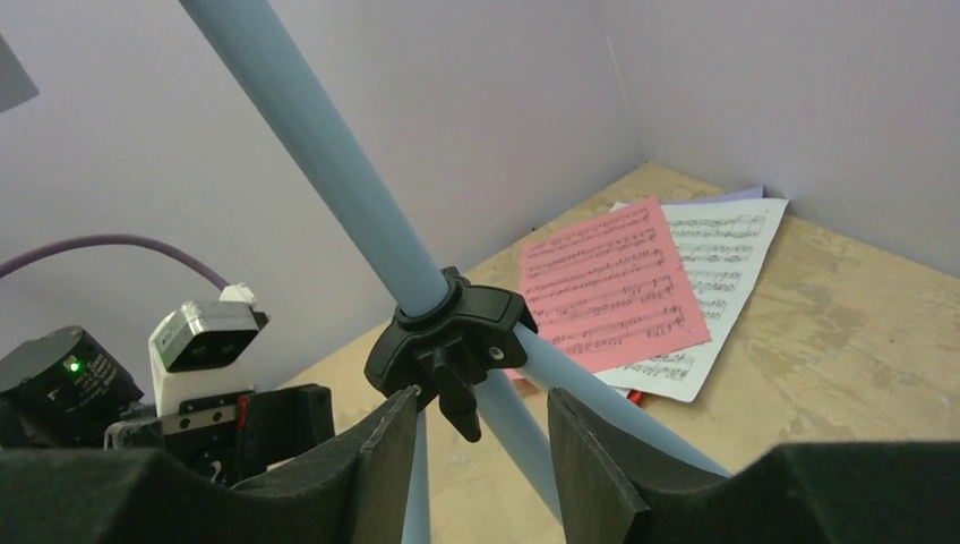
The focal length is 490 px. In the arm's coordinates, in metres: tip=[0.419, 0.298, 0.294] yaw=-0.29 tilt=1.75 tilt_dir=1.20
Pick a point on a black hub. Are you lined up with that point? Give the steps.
Black hub: pixel (453, 334)
Going straight down, the gripper lands: below the image
Offset right in the image ≈ -0.006 m
Offset up in the image ≈ 0.025 m
Image right, in the arm's axes = (cos(yaw), sin(yaw)) = (cos(-0.29), sin(-0.29)) = (0.958, -0.286)
Image up, in the arm's axes = (-sin(yaw), cos(yaw)) = (0.286, 0.958)
Move = offset right · image right + offset up · image up = -0.006 · (0.958, -0.286) + 0.025 · (0.286, 0.958) = (0.001, 0.026) m
Target = tip + move = (0.419, 0.298) + (0.001, 0.026) = (0.420, 0.324) m
Distance to move = √(0.001² + 0.026²) = 0.026 m
Lined up (within 0.02 m)? 0.026 ≥ 0.02, so no
